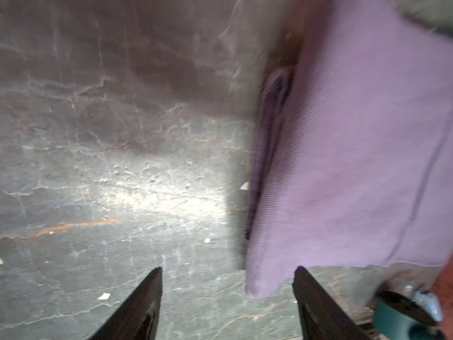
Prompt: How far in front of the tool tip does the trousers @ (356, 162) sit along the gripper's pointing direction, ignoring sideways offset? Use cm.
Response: 7.6 cm

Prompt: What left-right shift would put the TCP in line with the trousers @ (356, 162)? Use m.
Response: 0.101 m to the right

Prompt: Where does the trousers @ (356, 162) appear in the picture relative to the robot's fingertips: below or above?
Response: above

